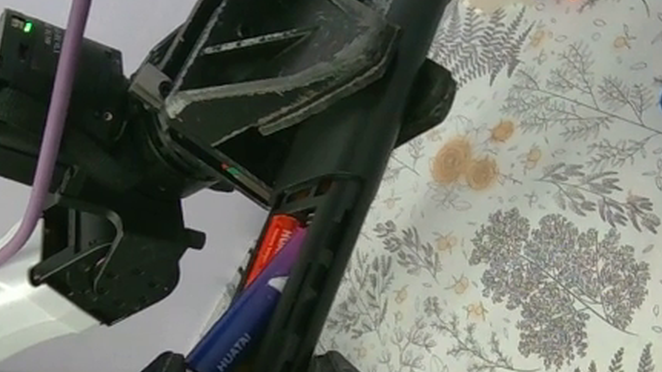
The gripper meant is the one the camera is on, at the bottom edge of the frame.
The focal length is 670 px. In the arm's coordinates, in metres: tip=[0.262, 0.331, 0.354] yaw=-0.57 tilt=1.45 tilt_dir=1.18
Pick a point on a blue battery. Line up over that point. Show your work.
Blue battery: at (249, 328)
Spot straight below the gripper: (249, 361)
Error right in the picture ≈ 0.002 m
Error up in the picture ≈ 0.007 m
Picture right, in the arm's axes = (cos(yaw), sin(yaw)) = (cos(-0.57), sin(-0.57)) = (0.842, -0.540)
Picture up, in the arm's axes = (-sin(yaw), cos(yaw)) = (0.540, 0.842)
Move = error right × picture right + error up × picture up = 0.002 × (0.842, -0.540) + 0.007 × (0.540, 0.842) = (0.005, 0.005) m
New position = tip + move = (0.262, 0.331) + (0.005, 0.005) = (0.267, 0.336) m
Length of the move = √(0.005² + 0.005²) = 0.007 m
Lined up before moving (within 0.02 m)? 0.007 < 0.02, so yes
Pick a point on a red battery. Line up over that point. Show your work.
Red battery: at (274, 245)
Spot straight below the gripper: (249, 361)
Error right in the picture ≈ 0.001 m
Error up in the picture ≈ 0.032 m
Picture right, in the arm's axes = (cos(yaw), sin(yaw)) = (cos(-0.57), sin(-0.57)) = (0.842, -0.540)
Picture up, in the arm's axes = (-sin(yaw), cos(yaw)) = (0.540, 0.842)
Move = error right × picture right + error up × picture up = 0.001 × (0.842, -0.540) + 0.032 × (0.540, 0.842) = (0.018, 0.026) m
New position = tip + move = (0.262, 0.331) + (0.018, 0.026) = (0.280, 0.357) m
Length of the move = √(0.018² + 0.026²) = 0.032 m
Lined up before moving (within 0.02 m)? 0.032 ≥ 0.02, so no
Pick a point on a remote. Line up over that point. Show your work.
Remote: at (360, 203)
Spot straight below the gripper: (249, 361)
Error right in the picture ≈ 0.025 m
Error up in the picture ≈ 0.033 m
Picture right, in the arm's axes = (cos(yaw), sin(yaw)) = (cos(-0.57), sin(-0.57)) = (0.842, -0.540)
Picture up, in the arm's axes = (-sin(yaw), cos(yaw)) = (0.540, 0.842)
Move = error right × picture right + error up × picture up = 0.025 × (0.842, -0.540) + 0.033 × (0.540, 0.842) = (0.039, 0.014) m
New position = tip + move = (0.262, 0.331) + (0.039, 0.014) = (0.301, 0.345) m
Length of the move = √(0.039² + 0.014²) = 0.041 m
Lined up before moving (within 0.02 m)? 0.041 ≥ 0.02, so no
